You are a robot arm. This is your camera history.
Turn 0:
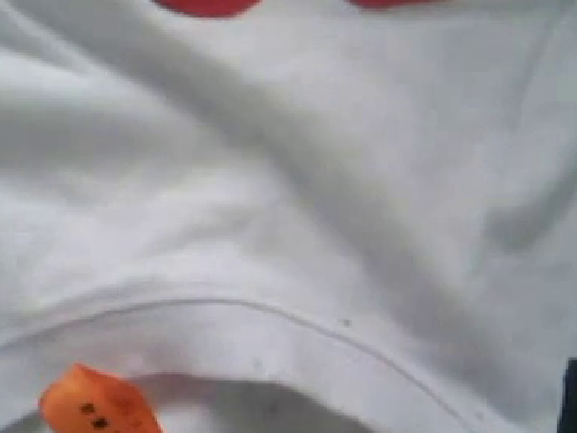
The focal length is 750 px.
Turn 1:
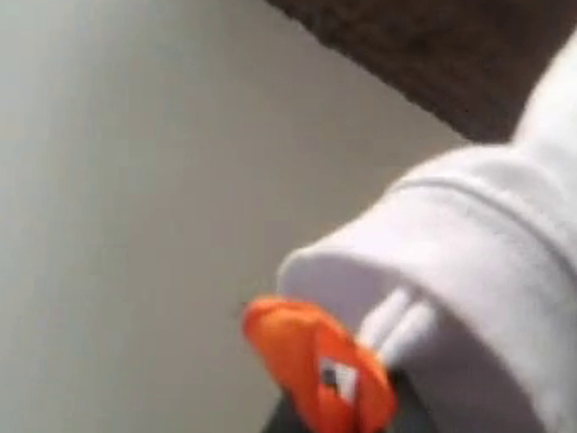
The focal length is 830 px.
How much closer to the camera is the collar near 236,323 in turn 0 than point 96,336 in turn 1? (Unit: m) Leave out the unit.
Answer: 0.419
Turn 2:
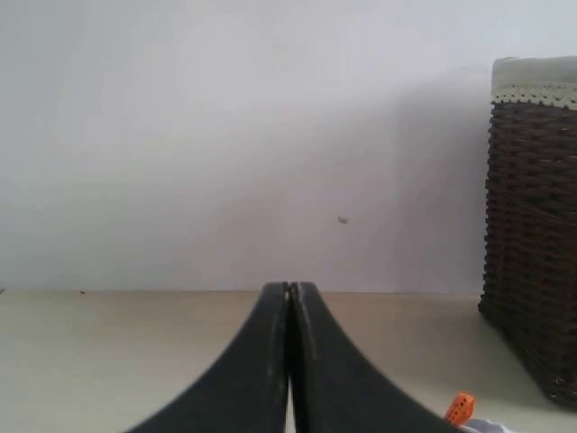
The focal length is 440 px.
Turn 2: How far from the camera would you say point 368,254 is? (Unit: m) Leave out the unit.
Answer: 0.702
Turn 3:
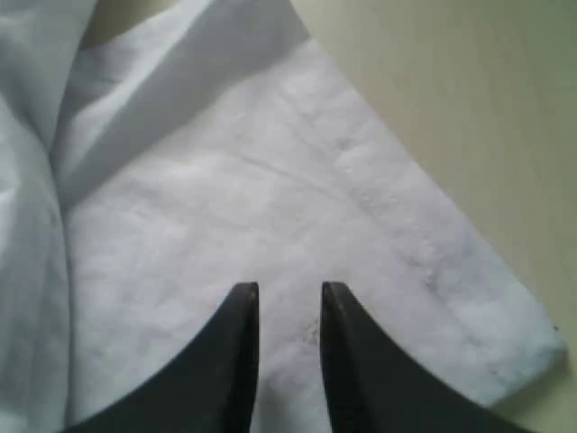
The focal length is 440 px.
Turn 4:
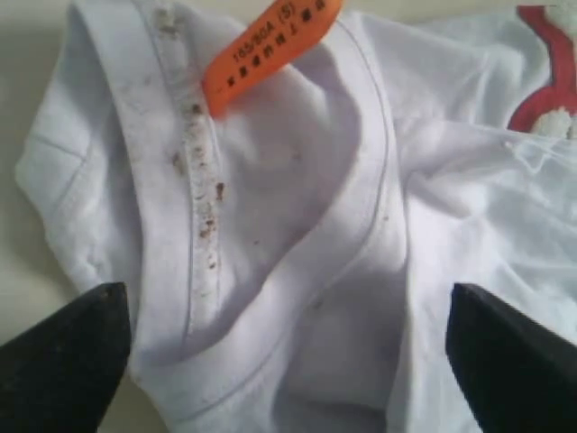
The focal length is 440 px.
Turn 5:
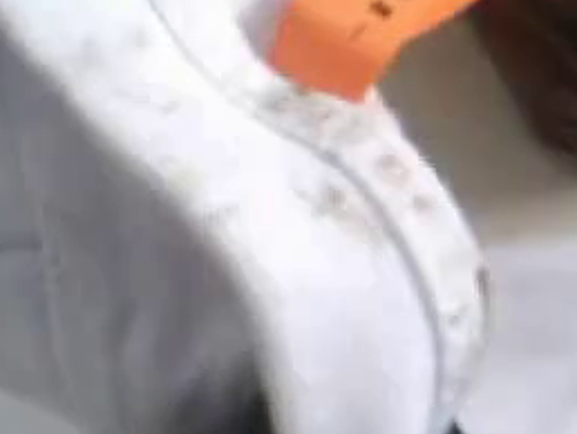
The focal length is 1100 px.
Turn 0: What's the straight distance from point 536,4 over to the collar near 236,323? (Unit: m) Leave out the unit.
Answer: 0.113
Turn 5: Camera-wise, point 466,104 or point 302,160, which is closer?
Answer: point 302,160
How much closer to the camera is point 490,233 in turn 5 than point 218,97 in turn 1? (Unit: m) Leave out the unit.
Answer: 0.261
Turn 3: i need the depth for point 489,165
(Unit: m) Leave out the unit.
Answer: 0.143
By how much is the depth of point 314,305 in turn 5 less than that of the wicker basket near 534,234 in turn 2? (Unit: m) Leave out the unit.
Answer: 0.407
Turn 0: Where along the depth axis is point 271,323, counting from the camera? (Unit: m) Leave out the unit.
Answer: 0.183
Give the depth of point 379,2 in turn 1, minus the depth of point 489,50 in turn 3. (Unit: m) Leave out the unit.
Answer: 0.278
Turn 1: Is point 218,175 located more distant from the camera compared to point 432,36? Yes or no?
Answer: Yes.
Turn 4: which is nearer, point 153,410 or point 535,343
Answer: point 535,343
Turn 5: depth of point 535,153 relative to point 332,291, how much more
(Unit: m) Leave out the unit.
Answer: 0.264
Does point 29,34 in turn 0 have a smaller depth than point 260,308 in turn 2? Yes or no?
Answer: No.
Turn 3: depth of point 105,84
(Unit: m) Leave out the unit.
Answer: 0.168
